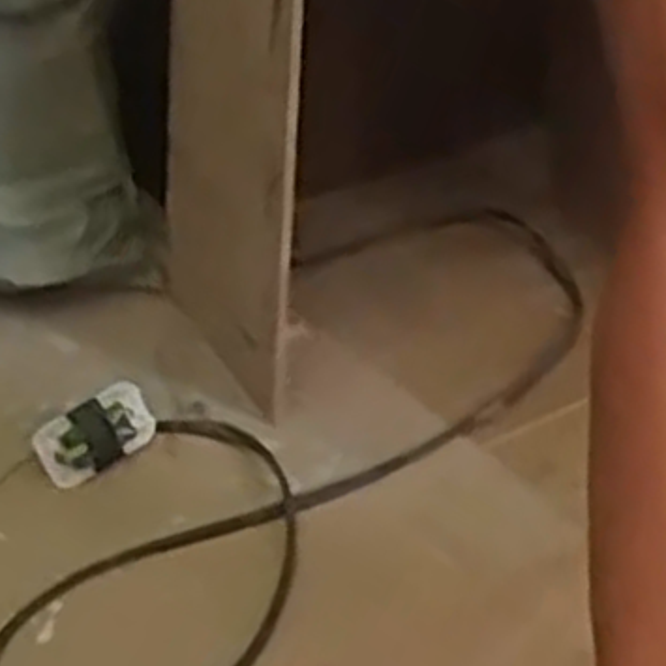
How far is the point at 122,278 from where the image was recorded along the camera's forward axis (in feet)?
5.58

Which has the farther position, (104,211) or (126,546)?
(104,211)

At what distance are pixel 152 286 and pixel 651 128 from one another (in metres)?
1.38

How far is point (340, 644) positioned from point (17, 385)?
1.888 ft

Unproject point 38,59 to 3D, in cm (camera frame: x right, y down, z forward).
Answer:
(-34.6, -32.1, 155.6)

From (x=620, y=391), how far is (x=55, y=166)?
131.5cm

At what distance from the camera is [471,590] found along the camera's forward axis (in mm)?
1137

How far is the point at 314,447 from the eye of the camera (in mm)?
1447

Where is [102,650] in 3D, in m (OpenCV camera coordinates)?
(-0.194, 0.265, 1.153)

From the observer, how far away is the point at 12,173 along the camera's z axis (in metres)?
1.58

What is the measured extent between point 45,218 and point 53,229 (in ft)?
0.06

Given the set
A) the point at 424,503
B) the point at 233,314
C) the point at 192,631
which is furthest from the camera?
the point at 233,314

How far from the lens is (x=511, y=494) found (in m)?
1.25

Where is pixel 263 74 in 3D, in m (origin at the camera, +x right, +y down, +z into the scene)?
(-0.067, -0.251, 1.292)

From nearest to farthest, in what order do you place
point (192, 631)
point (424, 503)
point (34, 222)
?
point (192, 631) < point (424, 503) < point (34, 222)

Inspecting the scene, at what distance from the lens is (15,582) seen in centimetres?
122.6

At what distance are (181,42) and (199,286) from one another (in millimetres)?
278

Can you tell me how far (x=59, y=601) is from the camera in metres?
1.21

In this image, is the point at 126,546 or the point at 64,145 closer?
the point at 126,546

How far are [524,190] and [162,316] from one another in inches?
23.55

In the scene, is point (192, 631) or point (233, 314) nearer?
point (192, 631)

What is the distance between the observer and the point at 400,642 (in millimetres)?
1108

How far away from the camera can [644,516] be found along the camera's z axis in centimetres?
37.2
